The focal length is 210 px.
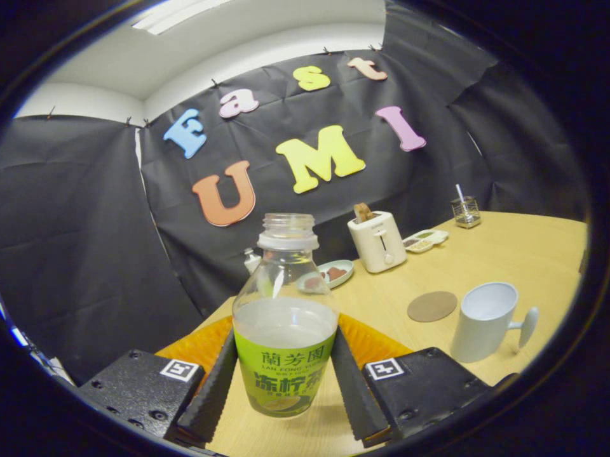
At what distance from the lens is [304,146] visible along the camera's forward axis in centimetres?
83.6

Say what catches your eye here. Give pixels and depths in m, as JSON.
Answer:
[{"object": "juice bottle", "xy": [285, 330], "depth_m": 0.091}]

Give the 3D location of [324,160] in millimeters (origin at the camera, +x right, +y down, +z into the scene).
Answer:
(87, -333, 828)

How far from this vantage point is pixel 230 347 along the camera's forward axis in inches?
3.69

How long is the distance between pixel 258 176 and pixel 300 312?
83.3cm

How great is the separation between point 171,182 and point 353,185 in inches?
34.51

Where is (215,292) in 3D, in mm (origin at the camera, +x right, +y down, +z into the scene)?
(-419, 353, 862)

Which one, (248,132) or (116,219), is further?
(248,132)

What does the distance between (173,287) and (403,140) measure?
1319mm

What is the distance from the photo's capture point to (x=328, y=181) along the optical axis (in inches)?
32.67

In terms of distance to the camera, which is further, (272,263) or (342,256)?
(342,256)

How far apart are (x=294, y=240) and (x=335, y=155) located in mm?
815

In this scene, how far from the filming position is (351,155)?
0.818m

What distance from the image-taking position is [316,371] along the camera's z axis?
0.098 metres

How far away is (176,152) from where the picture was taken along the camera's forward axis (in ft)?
2.844

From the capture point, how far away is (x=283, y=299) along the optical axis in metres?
0.100

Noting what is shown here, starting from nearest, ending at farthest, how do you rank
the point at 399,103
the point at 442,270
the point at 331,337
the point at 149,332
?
the point at 331,337 < the point at 442,270 < the point at 149,332 < the point at 399,103

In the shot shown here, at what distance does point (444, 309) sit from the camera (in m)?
0.248
